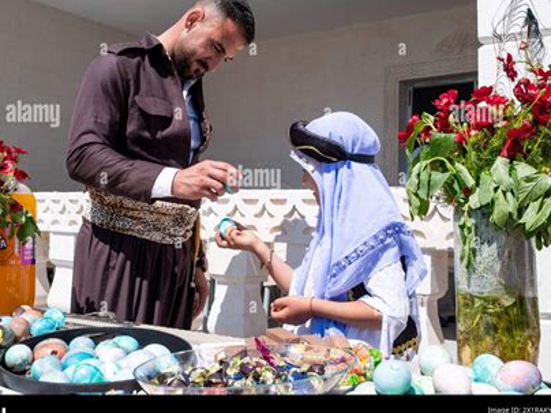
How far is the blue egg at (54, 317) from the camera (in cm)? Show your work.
Endpoints: (46, 309), (64, 323)
Physical size ≈ 4.8 cm
Size in pixels = √((64 − 46)² + (323 − 309)²) = 23 px
Focal length ≈ 580 px
Depth = focal length × physical size ÷ size in pixels = 580 × 4.8 ÷ 23 = 121.0 cm
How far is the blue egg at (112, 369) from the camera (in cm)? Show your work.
Endpoints: (111, 361), (111, 380)
Physical size ≈ 2.7 cm
Size in pixels = 380 − 361 = 19 px
Depth = focal length × physical size ÷ size in pixels = 580 × 2.7 ÷ 19 = 82.4 cm
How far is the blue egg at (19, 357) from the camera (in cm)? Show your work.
Endpoints: (18, 343), (18, 372)
Physical size ≈ 4.5 cm
Size in pixels = 372 − 343 = 29 px
Depth = focal length × physical size ÷ size in pixels = 580 × 4.5 ÷ 29 = 90.0 cm
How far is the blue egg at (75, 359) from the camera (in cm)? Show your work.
Endpoints: (61, 365), (93, 352)
Physical size ≈ 5.2 cm
Size in pixels = √((93 − 61)² + (365 − 352)²) = 35 px
Depth = focal length × physical size ÷ size in pixels = 580 × 5.2 ÷ 35 = 86.2 cm
